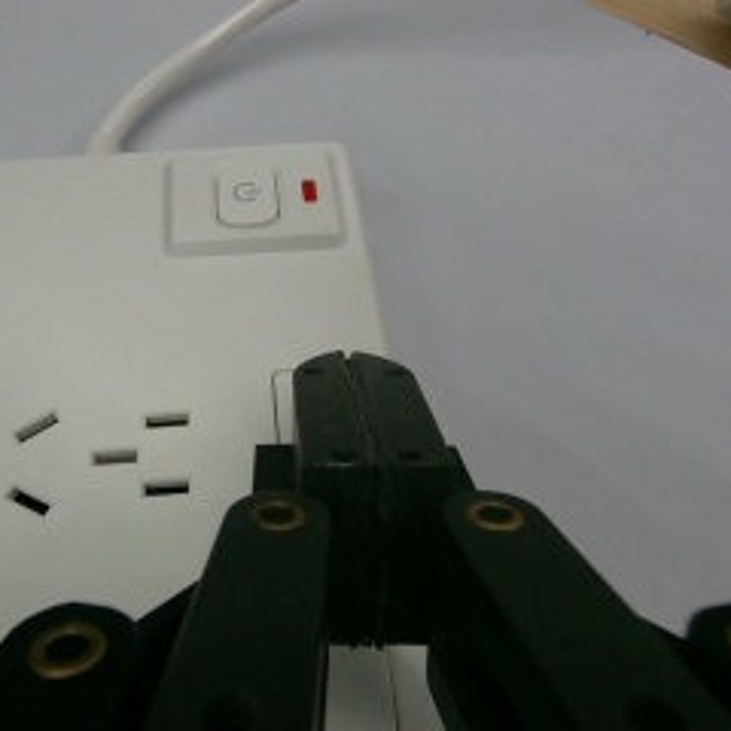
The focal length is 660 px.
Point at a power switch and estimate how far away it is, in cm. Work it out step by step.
Location: (245, 181)
Opposite edges: (217, 194), (278, 194)
Apparent span = 278 - 217 = 61 px
Physical span ~ 1.3 cm
Depth = focal length * physical span / apparent span = 660 * 1.3 / 61 = 14.1 cm
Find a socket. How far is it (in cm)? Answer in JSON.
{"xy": [141, 309], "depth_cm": 13.0}
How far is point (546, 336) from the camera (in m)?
0.157
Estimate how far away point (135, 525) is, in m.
0.109
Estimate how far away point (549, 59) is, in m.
0.210
